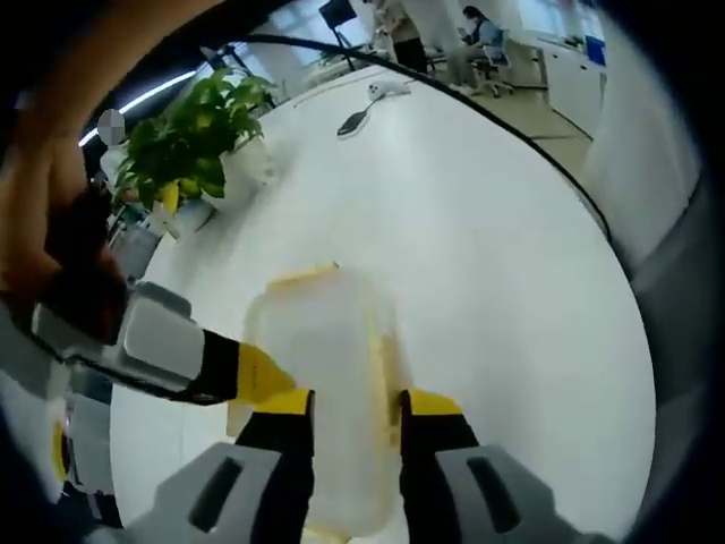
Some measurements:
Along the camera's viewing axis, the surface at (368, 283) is 9in out.
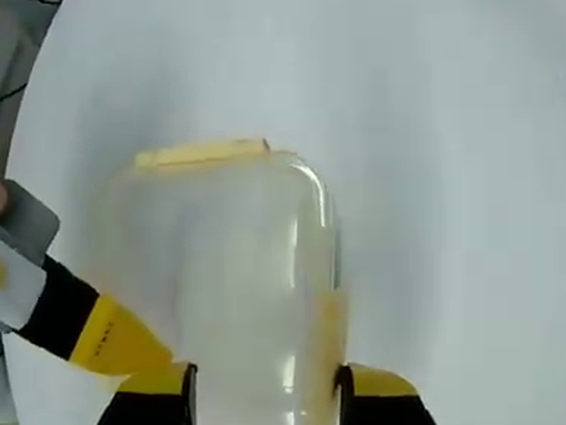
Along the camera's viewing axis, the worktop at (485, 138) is 7in out.
